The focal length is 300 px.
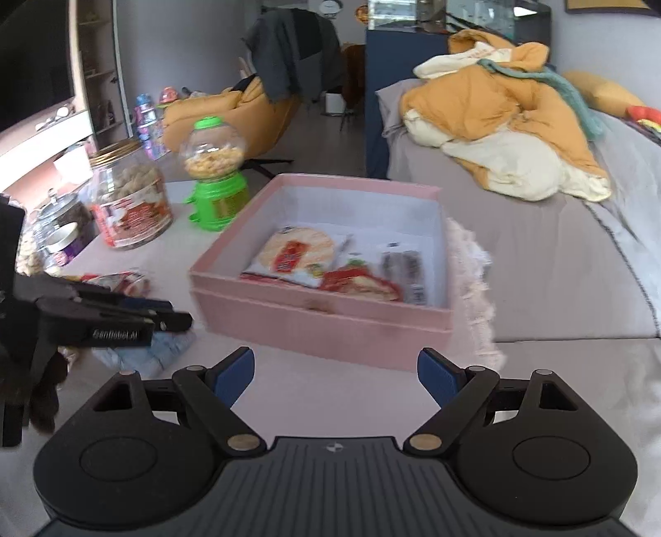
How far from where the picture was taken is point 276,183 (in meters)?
0.352

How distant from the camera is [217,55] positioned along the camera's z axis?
3096mm

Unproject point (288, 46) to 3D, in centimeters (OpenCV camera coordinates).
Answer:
(-20.0, -100.4, 104.5)

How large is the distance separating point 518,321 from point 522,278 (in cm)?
9.2

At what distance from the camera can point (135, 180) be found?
0.336 metres

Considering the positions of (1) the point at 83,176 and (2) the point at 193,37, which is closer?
(1) the point at 83,176

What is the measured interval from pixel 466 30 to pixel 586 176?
0.878 metres

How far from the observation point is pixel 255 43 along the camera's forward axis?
1.005 m

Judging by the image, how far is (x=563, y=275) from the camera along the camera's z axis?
1.403ft

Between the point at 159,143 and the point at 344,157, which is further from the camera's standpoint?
the point at 159,143

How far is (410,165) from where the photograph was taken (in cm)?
86.1

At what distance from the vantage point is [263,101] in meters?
1.251

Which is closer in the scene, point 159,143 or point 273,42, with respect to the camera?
point 273,42

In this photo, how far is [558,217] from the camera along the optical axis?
544 mm

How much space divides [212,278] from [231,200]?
0.203 m

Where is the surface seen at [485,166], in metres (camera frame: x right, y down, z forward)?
(0.373, -0.277, 0.662)

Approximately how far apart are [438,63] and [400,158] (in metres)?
0.416

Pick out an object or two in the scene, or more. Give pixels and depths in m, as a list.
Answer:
- white-and-red snack bag (296,256): 0.311 m
- red packet (360,283): 0.276 m
- dark blurred bar (407,269): 0.306 m
